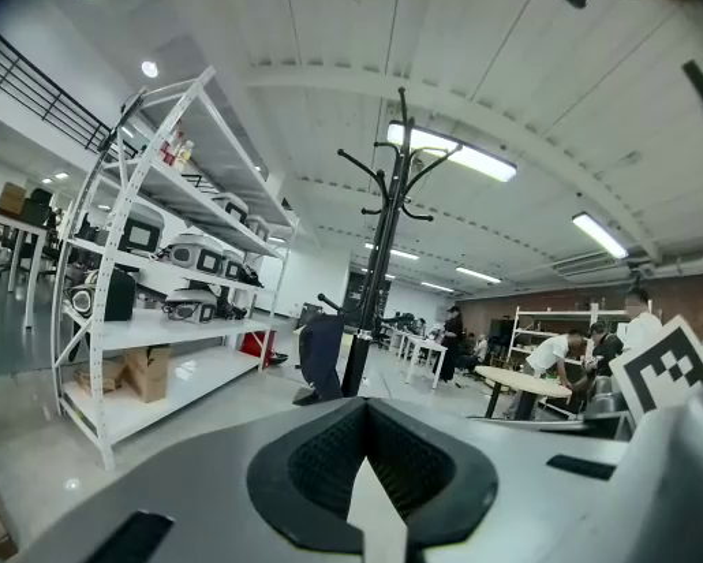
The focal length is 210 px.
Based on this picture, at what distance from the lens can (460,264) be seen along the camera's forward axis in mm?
5022

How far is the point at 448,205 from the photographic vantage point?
9.567 feet

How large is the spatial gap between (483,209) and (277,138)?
9.849ft

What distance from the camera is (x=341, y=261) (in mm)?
5401

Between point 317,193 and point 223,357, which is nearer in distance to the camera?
point 223,357

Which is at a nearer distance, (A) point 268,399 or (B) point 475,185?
(A) point 268,399

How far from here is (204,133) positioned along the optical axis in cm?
96.8

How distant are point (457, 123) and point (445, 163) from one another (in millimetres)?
583

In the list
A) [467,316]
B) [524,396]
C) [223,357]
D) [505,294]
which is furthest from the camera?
[467,316]

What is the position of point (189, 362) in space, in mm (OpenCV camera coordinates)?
(-1516, 722, 1546)

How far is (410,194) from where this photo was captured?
9.718ft

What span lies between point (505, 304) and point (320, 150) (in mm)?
5530

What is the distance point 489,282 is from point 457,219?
2.88m

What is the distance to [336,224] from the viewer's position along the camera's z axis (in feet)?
15.97

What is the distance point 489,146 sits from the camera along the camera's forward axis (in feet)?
5.38

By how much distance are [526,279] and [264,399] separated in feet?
20.26

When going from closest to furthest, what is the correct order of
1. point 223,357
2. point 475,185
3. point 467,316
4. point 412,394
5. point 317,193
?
1. point 223,357
2. point 475,185
3. point 412,394
4. point 317,193
5. point 467,316

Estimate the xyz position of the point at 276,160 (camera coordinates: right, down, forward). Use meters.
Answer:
(-1.019, -1.652, 2.542)

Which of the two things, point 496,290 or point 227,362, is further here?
point 496,290

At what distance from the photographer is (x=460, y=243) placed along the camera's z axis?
156.03 inches

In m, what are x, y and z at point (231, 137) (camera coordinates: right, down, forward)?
(-0.730, -0.888, 1.036)

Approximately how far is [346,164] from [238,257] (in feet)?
6.27

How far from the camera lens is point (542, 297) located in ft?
12.76
